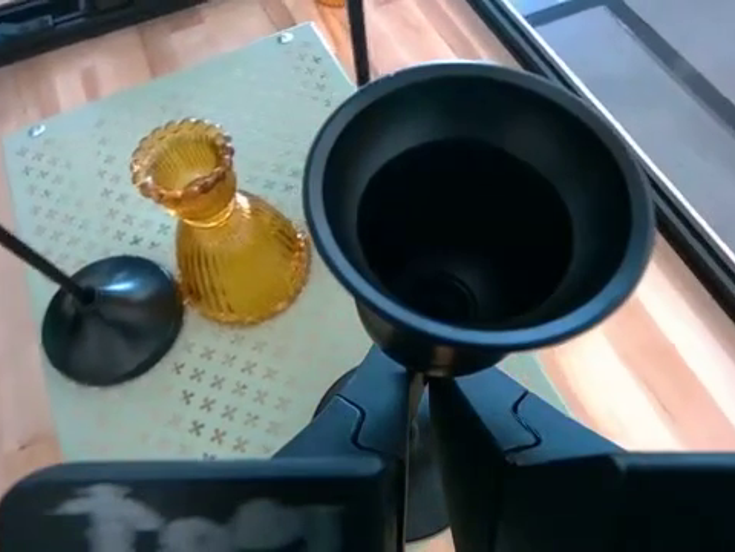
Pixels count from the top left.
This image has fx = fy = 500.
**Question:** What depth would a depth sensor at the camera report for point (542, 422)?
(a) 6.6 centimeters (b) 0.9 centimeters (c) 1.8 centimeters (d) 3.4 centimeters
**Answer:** a

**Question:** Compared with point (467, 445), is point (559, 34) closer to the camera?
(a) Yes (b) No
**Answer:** b

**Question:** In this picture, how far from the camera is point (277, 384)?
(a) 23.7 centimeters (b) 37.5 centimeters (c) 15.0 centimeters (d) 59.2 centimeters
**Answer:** a

